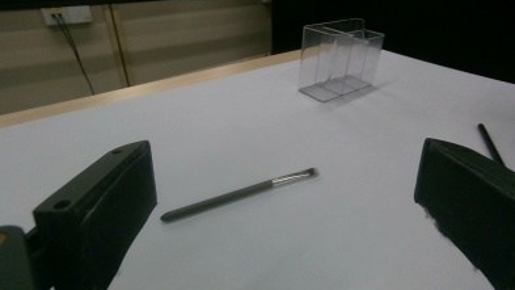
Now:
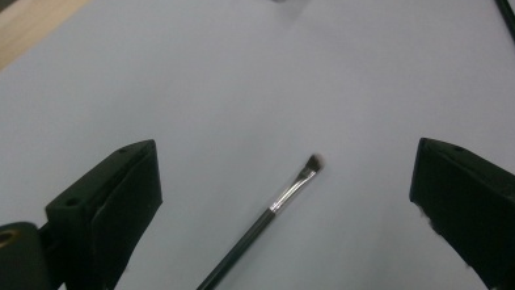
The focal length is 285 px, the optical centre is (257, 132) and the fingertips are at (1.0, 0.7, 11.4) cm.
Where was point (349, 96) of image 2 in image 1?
[350, 149]
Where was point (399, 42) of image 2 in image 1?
[397, 134]
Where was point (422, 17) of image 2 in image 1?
[420, 128]
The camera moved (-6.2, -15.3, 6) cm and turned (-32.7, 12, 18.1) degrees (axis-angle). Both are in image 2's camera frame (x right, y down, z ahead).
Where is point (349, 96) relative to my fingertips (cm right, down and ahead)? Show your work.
Same point in image 1: (350, 149)
Lens distortion: small
Corrected for the turn = (350, 149) rotated by (32.7, -12, -18.1) degrees = (269, -48)
Disparity in y = -48 - 96 = -144 px
Pixels from centre = -48 - 132 = -180 px
Depth = (focal length · move down - pixels from centre · move ahead) / disparity = (285 · (-15.3) - (-180) · 6) / (-144) = (-4360.5 - (-1080)) / (-144) = -3280.5 / (-144) = 22.8 cm
Right of the camera = (x - centre x) · depth / focal length = (349 - 257) · 22.8 / 285 = 7.4 cm
Down from the camera = (y - centre y) · depth / focal length = (96 - 132) · 22.8 / 285 = -2.9 cm
Offset = (right, down, depth) - fingertips = (7.4, -2.9, 22.8) - (1.0, 0.7, 11.4) = (6.4, -3.6, 11.4) cm
Would closing now pinch that exact spot? no
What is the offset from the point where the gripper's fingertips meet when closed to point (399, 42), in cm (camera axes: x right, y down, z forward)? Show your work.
Same point in image 1: (397, 134)
Lens distortion: small
Corrected for the turn = (397, 134) rotated by (32.7, -12, -18.1) degrees = (315, -82)
Disparity in y = -82 - 42 = -124 px
Pixels from centre = -82 - 132 = -214 px
Depth = (focal length · move down - pixels from centre · move ahead) / disparity = (285 · (-15.3) - (-214) · 6) / (-124) = (-4360.5 - (-1284)) / (-124) = -3076.5 / (-124) = 24.8 cm
Right of the camera = (x - centre x) · depth / focal length = (399 - 257) · 24.8 / 285 = 12.4 cm
Down from the camera = (y - centre y) · depth / focal length = (42 - 132) · 24.8 / 285 = -7.8 cm
Offset = (right, down, depth) - fingertips = (12.4, -7.8, 24.8) - (1.0, 0.7, 11.4) = (11.4, -8.5, 13.4) cm
Would closing now pinch that exact spot? no
